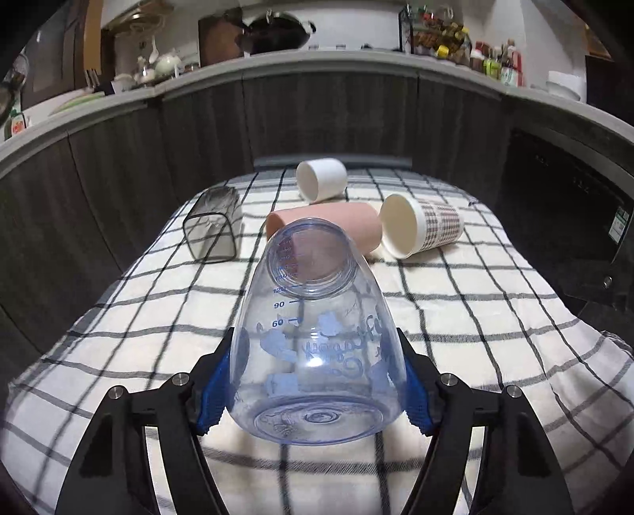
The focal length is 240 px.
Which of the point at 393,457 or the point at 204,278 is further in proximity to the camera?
the point at 204,278

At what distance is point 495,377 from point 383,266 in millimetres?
162

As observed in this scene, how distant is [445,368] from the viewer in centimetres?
15.8

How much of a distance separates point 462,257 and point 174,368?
0.325 meters

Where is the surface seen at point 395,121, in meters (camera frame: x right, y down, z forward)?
(0.272, -0.493, 0.677)

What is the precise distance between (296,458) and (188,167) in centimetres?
100.7

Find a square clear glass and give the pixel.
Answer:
[214,229]

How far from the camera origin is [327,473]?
0.107m

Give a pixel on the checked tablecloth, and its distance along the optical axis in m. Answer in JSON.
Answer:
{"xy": [456, 317], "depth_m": 0.195}

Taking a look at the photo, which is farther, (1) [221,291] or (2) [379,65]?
(2) [379,65]

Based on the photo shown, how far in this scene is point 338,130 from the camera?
721mm

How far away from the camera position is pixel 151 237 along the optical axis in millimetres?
770

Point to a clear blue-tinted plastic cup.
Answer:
(317, 336)

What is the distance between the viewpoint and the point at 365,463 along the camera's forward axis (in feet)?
0.363

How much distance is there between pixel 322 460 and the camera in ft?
0.374

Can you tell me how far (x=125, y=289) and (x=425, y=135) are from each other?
0.915 metres

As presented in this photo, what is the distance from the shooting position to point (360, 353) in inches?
3.06

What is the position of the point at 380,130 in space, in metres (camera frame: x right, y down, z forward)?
(0.225, -0.467, 0.705)

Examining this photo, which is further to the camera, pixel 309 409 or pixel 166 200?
pixel 166 200

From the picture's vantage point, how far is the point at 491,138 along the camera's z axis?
0.634 m
